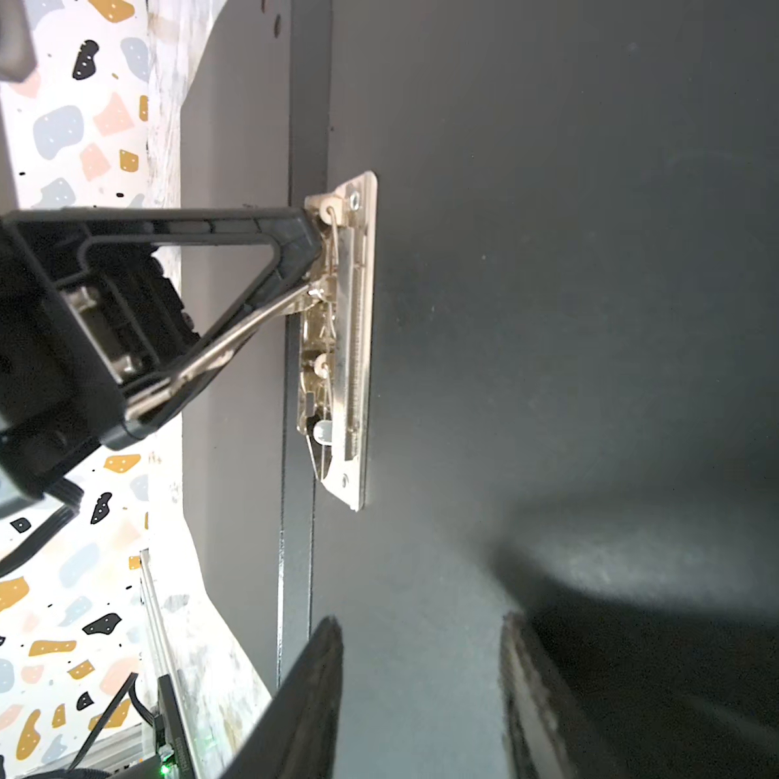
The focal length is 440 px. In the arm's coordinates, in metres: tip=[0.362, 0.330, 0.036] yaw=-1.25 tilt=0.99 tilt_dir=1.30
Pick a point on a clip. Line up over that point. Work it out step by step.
Clip: at (354, 340)
Going straight down, the gripper lands at: (479, 611)
Error right in the picture: about -0.051 m
Error up in the picture: about 0.066 m
Picture right, in the arm's axes = (cos(yaw), sin(yaw)) = (cos(-1.25), sin(-1.25)) = (0.315, -0.949)
Picture up, in the arm's axes = (-sin(yaw), cos(yaw)) = (0.949, 0.315)
Move = error right * picture right + error up * picture up = -0.051 * (0.315, -0.949) + 0.066 * (0.949, 0.315) = (0.047, 0.069) m
New position = tip + move = (0.362, 0.330) + (0.047, 0.069) = (0.409, 0.399) m
Length of the move = sqrt(0.047^2 + 0.069^2) = 0.083 m
Lined up before moving (within 0.02 m)? 0.083 >= 0.02, so no
